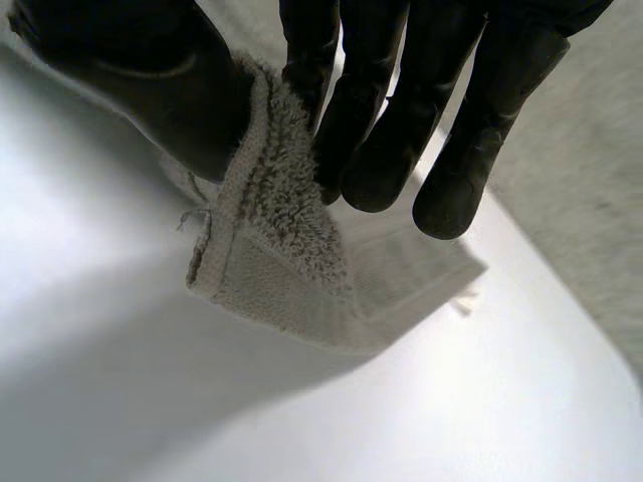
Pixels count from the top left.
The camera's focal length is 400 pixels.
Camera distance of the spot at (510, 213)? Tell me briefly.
The spot at (510, 213) sits 62 centimetres from the camera.
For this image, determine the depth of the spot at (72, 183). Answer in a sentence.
The spot at (72, 183) appears at a camera distance of 19 centimetres.
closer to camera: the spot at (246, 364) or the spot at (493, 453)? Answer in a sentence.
Weighing the spot at (246, 364) against the spot at (493, 453) for camera distance, the nearer is the spot at (246, 364).
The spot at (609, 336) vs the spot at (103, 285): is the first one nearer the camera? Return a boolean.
False
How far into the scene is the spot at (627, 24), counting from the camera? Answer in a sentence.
The range from the camera to the spot at (627, 24) is 49 centimetres.
